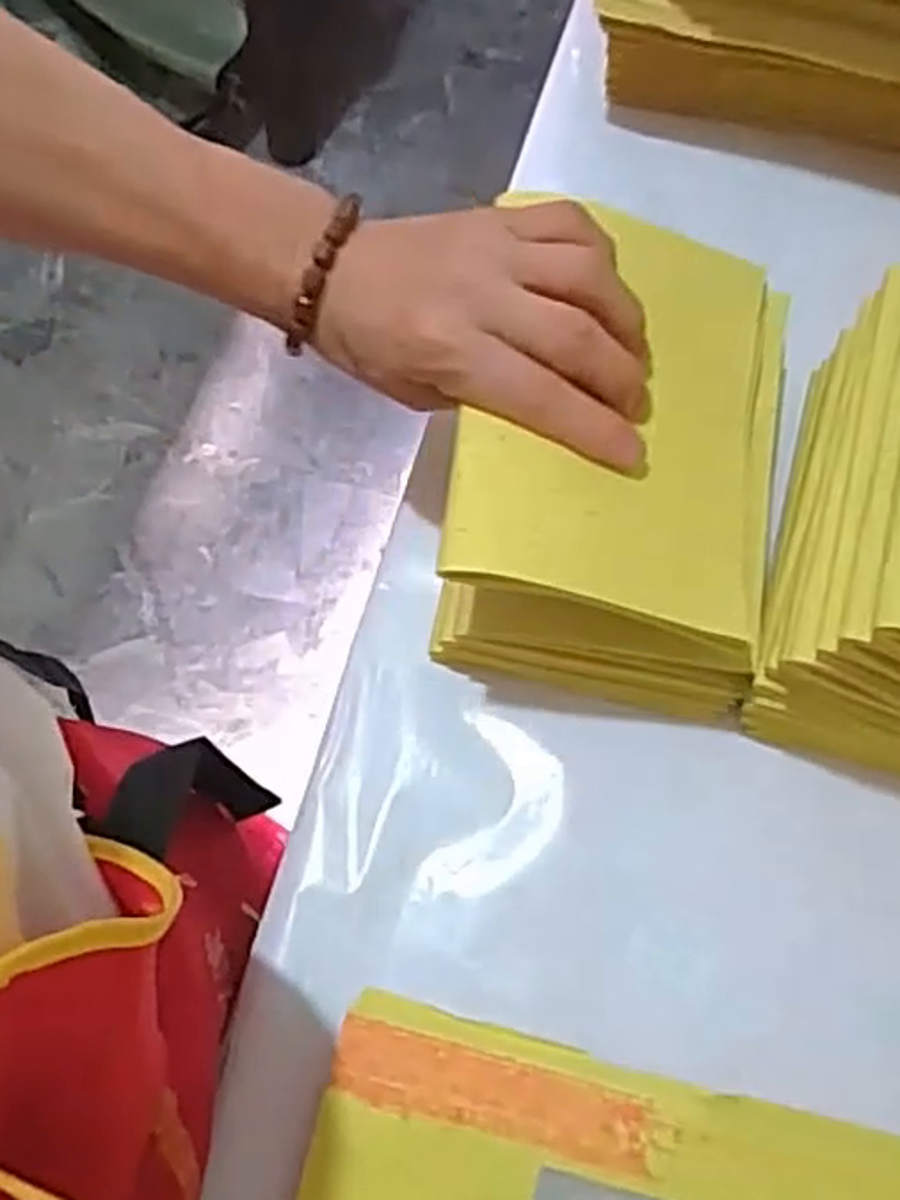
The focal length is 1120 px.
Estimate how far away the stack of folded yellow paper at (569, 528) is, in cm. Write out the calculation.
Edge pixels: (648, 223), (582, 699)
Real span ≈ 18.0 cm
Apparent span = √((648 - 582)² + (699 - 223)²) = 481 px
Depth = focal length × real span / apparent span = 1120 × 18.0 / 481 = 41.9 cm
